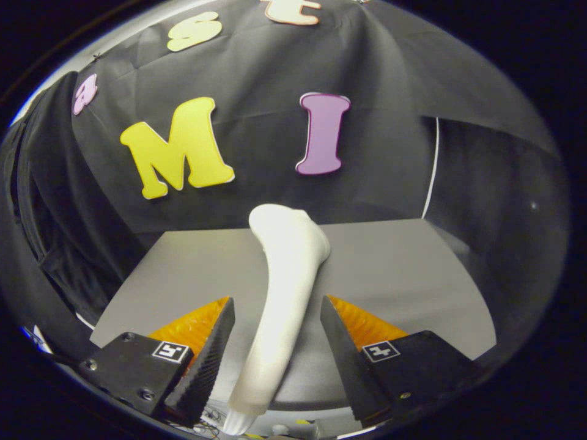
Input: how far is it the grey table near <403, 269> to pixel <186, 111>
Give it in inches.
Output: 27.1
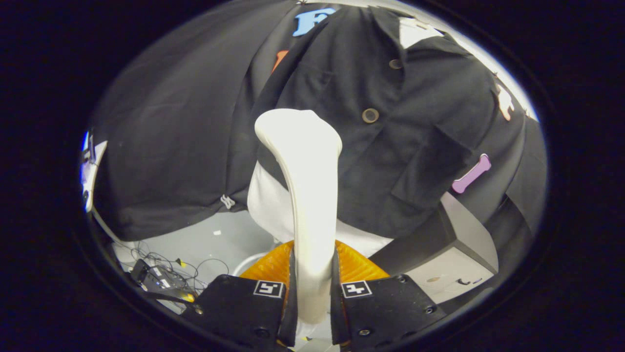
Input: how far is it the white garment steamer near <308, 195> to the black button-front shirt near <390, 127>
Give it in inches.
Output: 6.4
